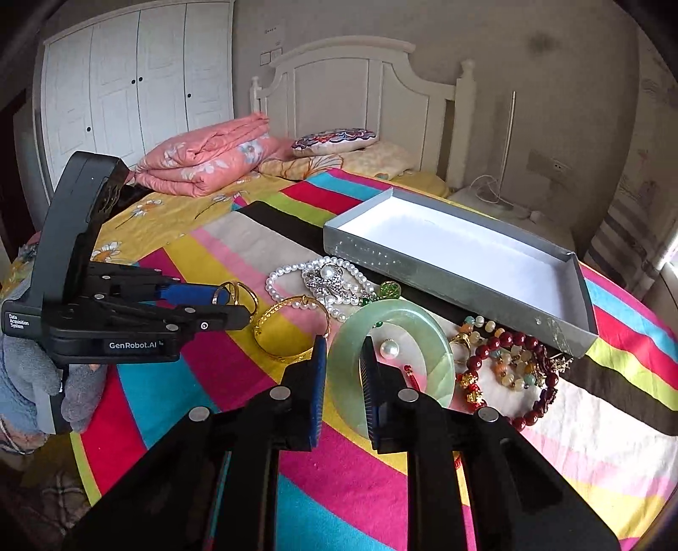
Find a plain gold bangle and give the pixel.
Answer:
(293, 329)

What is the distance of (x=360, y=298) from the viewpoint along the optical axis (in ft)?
0.744

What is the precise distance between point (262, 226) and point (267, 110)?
167.6 centimetres

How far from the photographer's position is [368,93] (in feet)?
3.343

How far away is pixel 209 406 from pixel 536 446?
227 mm

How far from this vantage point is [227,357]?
17.8cm

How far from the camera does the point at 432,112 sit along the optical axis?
2.920ft

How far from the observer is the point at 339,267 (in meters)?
0.250

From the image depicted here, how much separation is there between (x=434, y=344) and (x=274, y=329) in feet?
0.403

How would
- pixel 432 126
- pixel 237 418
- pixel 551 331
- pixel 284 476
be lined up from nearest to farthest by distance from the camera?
pixel 237 418 < pixel 284 476 < pixel 551 331 < pixel 432 126

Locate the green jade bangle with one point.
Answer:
(394, 360)

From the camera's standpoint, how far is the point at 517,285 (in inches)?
9.47

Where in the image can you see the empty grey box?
(449, 271)

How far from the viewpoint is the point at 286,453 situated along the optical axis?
12.6cm

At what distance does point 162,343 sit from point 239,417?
7.4 centimetres

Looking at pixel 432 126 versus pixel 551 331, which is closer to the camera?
pixel 551 331

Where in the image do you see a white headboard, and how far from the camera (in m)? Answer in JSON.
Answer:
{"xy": [360, 85], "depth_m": 1.014}

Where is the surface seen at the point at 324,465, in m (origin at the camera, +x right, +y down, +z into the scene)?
(-0.009, 0.105, 0.122)

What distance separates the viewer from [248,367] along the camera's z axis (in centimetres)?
17.3

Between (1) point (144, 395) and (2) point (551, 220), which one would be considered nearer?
(1) point (144, 395)

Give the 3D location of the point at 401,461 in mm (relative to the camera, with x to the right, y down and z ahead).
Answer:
(35, 105, 123)
